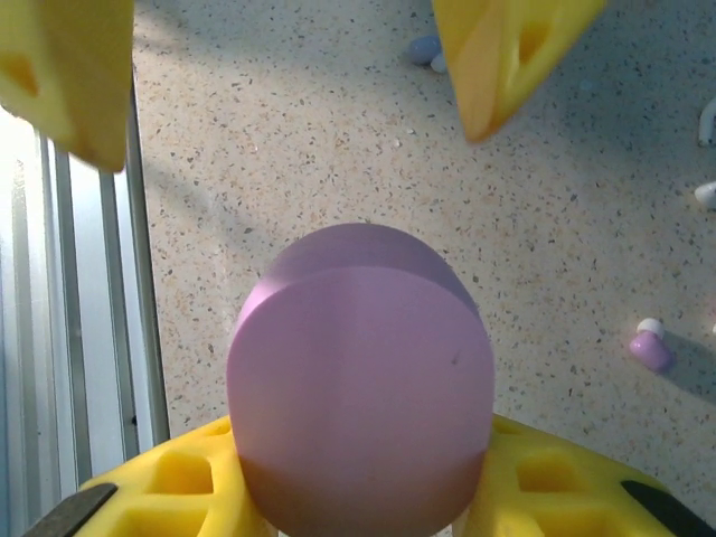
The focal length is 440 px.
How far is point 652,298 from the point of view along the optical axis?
23.8 centimetres

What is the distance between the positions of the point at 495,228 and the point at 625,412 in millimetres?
119

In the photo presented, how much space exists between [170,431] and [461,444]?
229 mm

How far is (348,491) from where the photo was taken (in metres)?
0.068

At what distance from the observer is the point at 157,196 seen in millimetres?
275

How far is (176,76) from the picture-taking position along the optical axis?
29.0cm

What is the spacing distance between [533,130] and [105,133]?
24.6cm

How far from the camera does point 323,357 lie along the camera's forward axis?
0.060 m

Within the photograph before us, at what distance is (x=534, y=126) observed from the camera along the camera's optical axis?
262 mm

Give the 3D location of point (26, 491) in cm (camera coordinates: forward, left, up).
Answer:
(24.9, 19.1, -12.5)

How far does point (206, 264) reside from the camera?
0.867 ft

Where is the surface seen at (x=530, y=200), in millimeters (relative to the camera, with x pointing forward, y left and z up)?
(254, -99, 42)

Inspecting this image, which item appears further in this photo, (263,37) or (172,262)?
(263,37)

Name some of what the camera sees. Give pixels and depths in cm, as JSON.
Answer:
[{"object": "charging case", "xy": [364, 379], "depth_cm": 6.1}]

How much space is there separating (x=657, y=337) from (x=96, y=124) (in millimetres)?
254

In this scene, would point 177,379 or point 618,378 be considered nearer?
point 618,378

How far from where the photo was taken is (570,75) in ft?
0.871

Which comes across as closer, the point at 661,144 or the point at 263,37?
the point at 661,144
